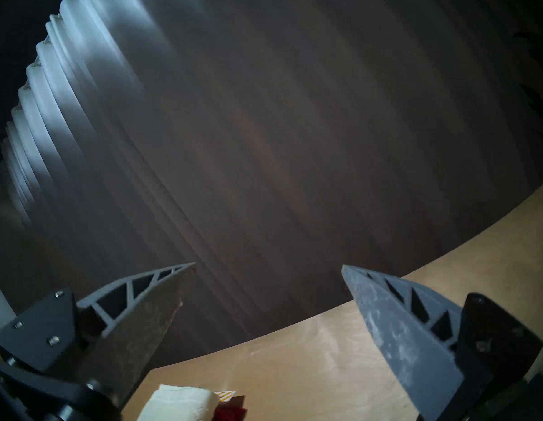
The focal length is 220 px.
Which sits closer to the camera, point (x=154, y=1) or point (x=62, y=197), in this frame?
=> point (x=154, y=1)
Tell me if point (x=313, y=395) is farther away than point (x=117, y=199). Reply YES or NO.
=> NO
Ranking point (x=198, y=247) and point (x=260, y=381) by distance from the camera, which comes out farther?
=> point (x=198, y=247)
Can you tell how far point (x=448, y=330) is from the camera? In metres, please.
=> 0.06 m
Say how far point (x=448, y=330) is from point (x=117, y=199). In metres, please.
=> 1.43 m
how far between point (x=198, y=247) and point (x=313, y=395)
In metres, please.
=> 0.94 m
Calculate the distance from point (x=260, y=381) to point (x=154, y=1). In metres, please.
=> 1.45 m
